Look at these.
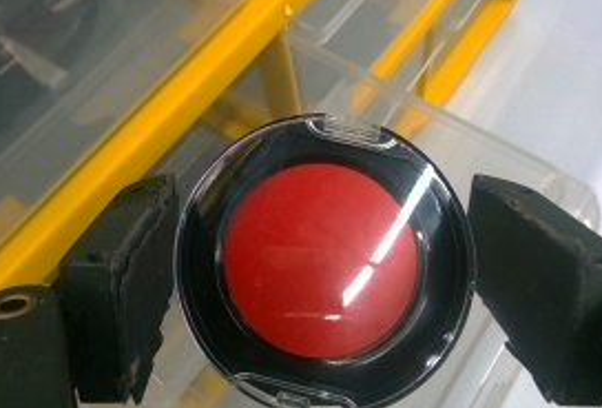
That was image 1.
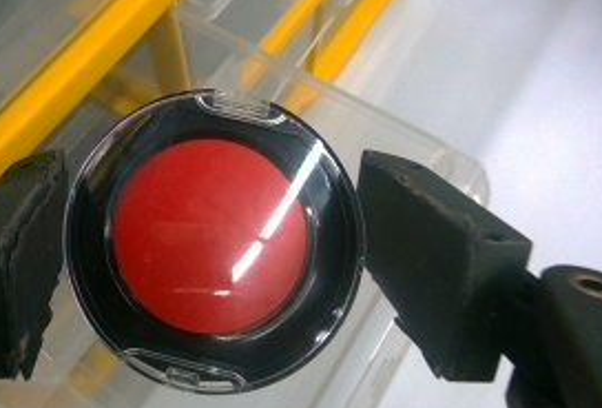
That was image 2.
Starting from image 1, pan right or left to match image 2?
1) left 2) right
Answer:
2)
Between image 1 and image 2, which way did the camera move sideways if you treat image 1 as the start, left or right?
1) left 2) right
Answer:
2)
